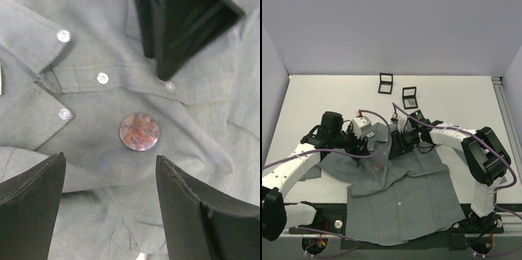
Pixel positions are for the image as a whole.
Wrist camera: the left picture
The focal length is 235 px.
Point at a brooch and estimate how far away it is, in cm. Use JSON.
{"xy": [139, 132], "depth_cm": 24.5}
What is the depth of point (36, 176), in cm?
10.2
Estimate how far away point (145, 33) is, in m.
0.21
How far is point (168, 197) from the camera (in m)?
0.11
